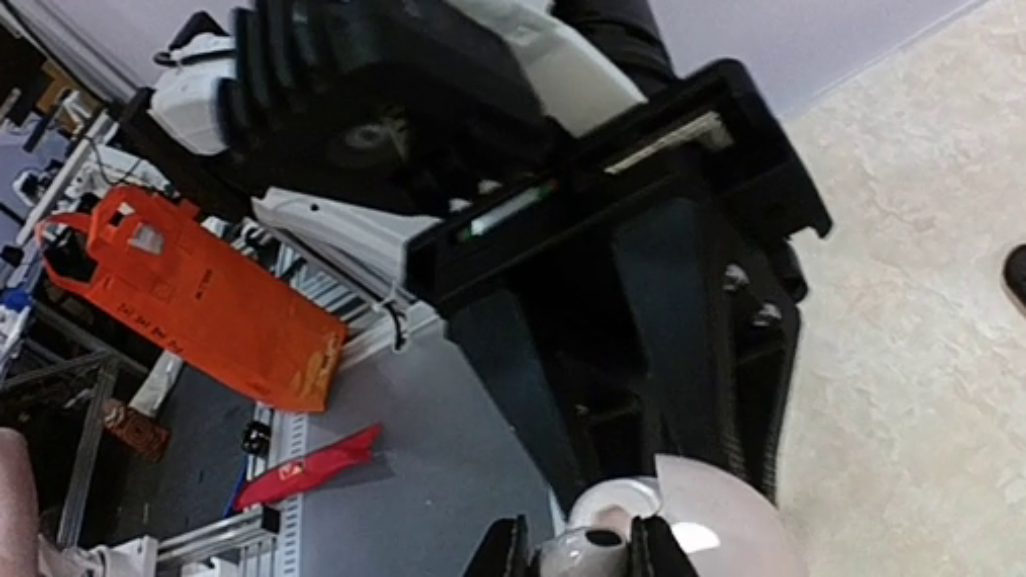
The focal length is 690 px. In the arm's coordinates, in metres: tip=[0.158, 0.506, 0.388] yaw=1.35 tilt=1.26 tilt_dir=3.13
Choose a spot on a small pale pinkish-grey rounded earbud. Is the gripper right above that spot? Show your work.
Small pale pinkish-grey rounded earbud: at (581, 567)
Going straight down, the gripper lands at: (577, 547)
Error right in the image ≈ 0.004 m
Error up in the image ≈ -0.006 m
Image right, in the arm's axes = (cos(yaw), sin(yaw)) = (cos(1.35), sin(1.35)) = (0.219, 0.976)
Image up, in the arm's axes = (-sin(yaw), cos(yaw)) = (-0.976, 0.219)
Move = error right × image right + error up × image up = 0.004 × (0.219, 0.976) + (-0.006) × (-0.976, 0.219) = (0.007, 0.003) m
Target = tip + move = (0.158, 0.506) + (0.007, 0.003) = (0.165, 0.509) m
Length of the move = √(0.007² + 0.003²) = 0.008 m
Lined up (within 0.02 m)? 0.008 < 0.02, so yes
